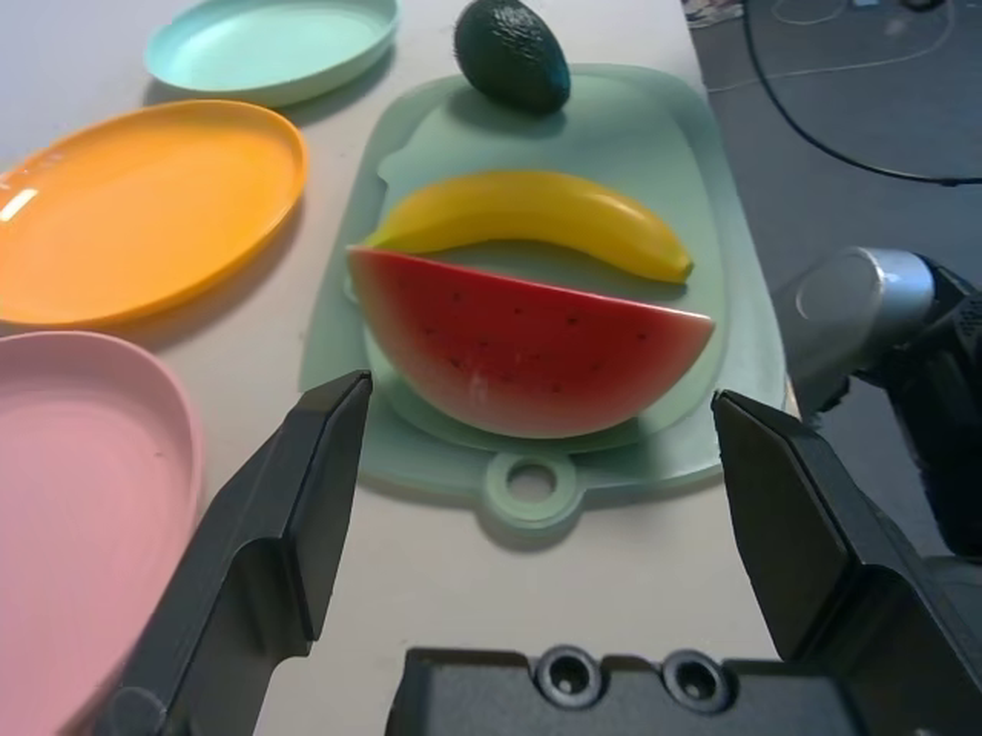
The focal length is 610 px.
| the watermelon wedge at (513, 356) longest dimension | 112 mm. |
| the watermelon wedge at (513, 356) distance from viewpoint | 215 mm. |
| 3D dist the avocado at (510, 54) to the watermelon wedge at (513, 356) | 250 mm. |
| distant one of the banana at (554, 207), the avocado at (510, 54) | The avocado. |
